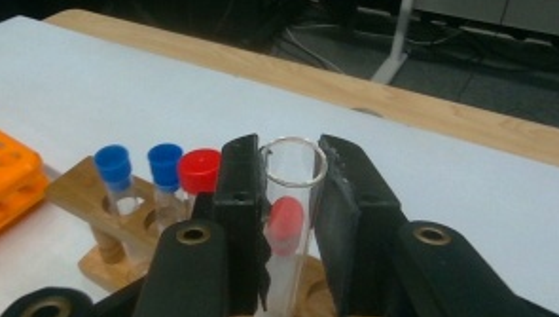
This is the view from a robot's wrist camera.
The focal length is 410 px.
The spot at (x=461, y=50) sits 75.4 inches from the camera.
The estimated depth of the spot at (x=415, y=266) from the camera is 2.5 inches.
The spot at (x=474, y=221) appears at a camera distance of 12.9 inches.
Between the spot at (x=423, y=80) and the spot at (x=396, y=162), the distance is 57.4 inches.
